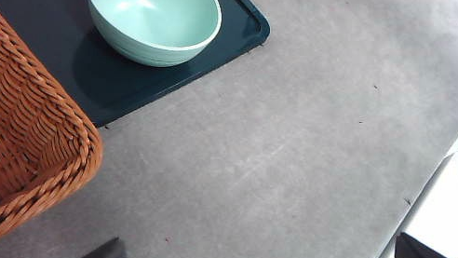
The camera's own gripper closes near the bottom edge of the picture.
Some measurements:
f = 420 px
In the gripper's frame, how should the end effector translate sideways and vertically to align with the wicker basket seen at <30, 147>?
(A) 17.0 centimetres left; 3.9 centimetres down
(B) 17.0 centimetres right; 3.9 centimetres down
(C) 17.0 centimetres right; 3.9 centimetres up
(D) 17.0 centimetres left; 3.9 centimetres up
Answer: A
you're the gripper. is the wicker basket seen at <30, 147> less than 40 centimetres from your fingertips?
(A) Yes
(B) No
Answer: A
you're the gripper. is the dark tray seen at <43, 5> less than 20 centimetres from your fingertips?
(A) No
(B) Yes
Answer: A
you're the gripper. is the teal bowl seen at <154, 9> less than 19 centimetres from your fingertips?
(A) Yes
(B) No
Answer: B
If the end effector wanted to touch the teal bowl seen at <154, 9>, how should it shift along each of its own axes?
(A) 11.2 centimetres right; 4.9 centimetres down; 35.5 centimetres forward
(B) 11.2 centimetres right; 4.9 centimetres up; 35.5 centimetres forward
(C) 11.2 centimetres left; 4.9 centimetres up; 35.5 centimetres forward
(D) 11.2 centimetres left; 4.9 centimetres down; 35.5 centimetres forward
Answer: C
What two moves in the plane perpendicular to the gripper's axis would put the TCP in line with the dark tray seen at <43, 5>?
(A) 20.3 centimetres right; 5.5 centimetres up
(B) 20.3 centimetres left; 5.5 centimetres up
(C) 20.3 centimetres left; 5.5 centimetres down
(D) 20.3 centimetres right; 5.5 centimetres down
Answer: B
